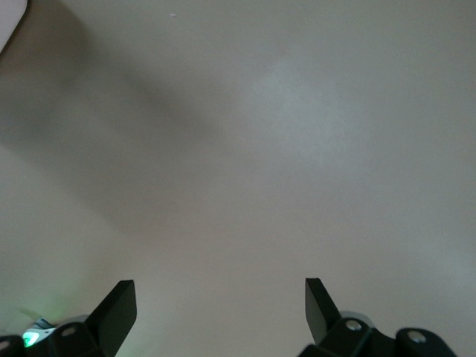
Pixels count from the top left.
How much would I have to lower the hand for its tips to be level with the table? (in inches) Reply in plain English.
The fingertips are 13.6 in off the table.
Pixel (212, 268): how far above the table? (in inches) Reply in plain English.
Pixel (212, 268) is 0.0 in above the table.
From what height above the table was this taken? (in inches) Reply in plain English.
The lens's height over the table is 19.0 in.
